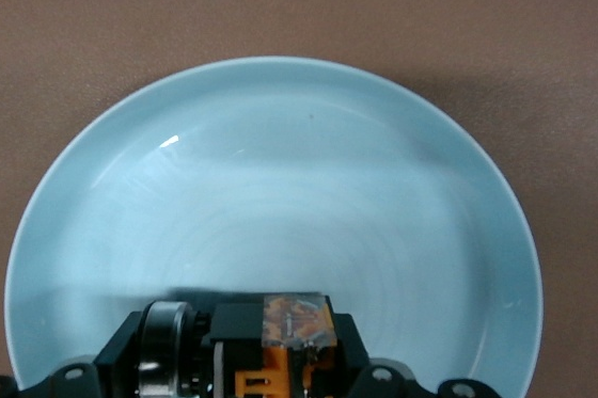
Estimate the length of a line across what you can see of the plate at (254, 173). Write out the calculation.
True size ~ 17.0 cm
Opposite edges: (23, 216), (530, 237)
Size in the image = sqrt((530 - 23)**2 + (237 - 216)**2) = 507 px
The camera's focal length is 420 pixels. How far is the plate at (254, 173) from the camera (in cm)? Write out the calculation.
Depth = focal length * true size / size in the image = 420 * 17.0 / 507 = 14.1 cm
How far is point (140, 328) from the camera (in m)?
0.140
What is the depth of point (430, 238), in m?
0.150
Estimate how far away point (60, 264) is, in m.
0.151
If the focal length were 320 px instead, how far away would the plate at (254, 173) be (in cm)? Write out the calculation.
Depth = focal length * true size / size in the image = 320 * 17.0 / 507 = 10.7 cm
